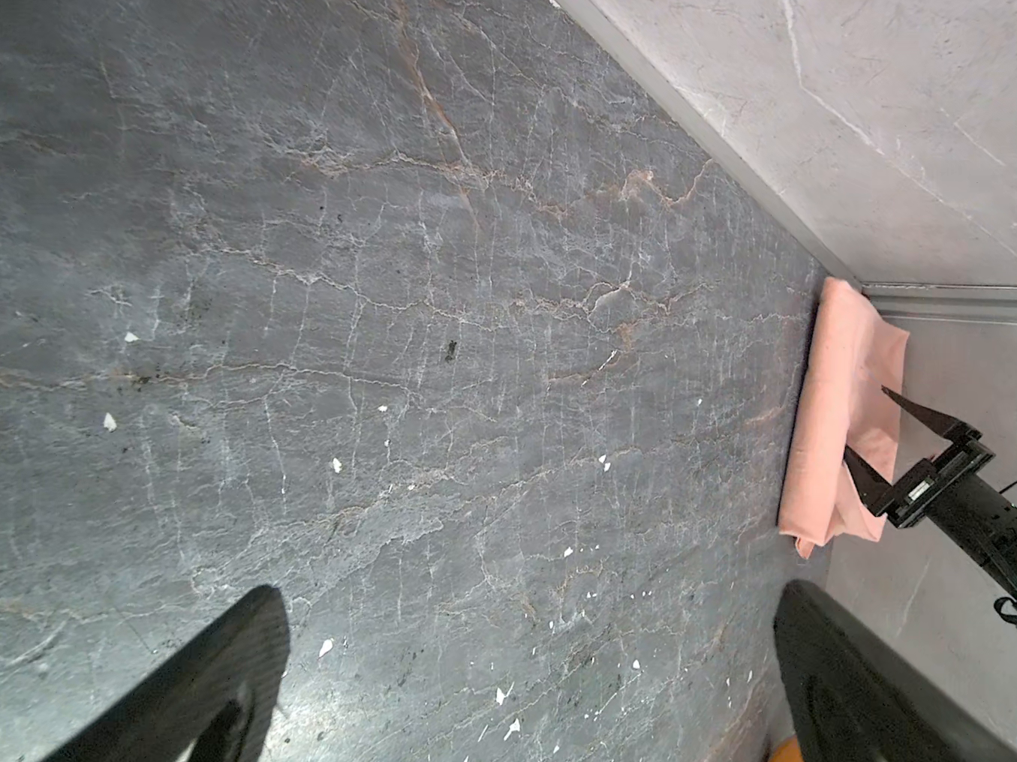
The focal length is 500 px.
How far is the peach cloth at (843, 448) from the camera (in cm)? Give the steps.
Real size ~ 24.0 cm
Opposite edges: (827, 542), (869, 302)
Apparent size = sqrt((869 - 827)**2 + (542 - 302)**2) = 244 px
Depth = focal length * real size / apparent size = 500 * 24.0 / 244 = 49.2 cm
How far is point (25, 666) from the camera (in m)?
0.14
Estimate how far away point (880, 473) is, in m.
0.56
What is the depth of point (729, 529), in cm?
42.2
